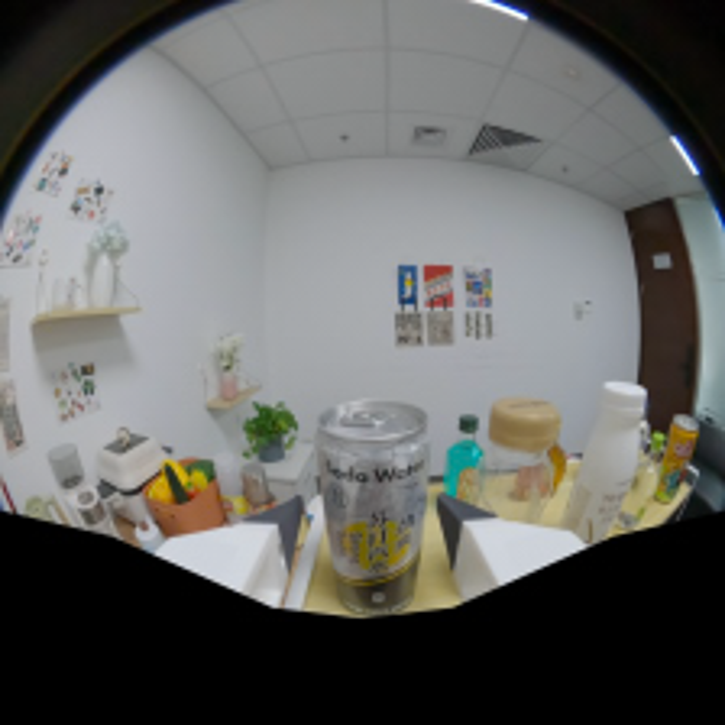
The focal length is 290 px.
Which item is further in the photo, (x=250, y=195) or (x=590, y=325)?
(x=590, y=325)

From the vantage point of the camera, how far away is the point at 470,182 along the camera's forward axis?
1.719 metres

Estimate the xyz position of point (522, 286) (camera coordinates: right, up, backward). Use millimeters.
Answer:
(1187, 580, -1803)

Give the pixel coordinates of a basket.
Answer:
(186, 503)

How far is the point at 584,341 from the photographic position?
5.968 feet

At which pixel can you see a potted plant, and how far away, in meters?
(270, 432), 1.277 meters

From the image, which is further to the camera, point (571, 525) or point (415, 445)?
point (571, 525)

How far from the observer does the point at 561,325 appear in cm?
181.8

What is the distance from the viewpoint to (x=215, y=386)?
4.215ft

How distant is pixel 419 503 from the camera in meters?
0.119

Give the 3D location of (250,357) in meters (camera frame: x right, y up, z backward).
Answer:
(-0.719, 0.044, -1.725)

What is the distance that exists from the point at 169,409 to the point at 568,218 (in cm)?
301.7

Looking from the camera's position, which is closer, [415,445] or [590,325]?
[415,445]

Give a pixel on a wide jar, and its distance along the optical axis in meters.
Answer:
(522, 448), 0.118 meters

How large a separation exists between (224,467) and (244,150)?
186.4cm

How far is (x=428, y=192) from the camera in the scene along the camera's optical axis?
1756 mm

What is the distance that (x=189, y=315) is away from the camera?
106.4 cm

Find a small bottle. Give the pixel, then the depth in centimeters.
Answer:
(464,454), 23.4 centimeters

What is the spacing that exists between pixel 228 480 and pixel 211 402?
0.730m

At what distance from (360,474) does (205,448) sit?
1.325m

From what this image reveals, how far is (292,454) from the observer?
1405 mm

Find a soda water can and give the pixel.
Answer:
(373,509)

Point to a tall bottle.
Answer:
(610, 454)
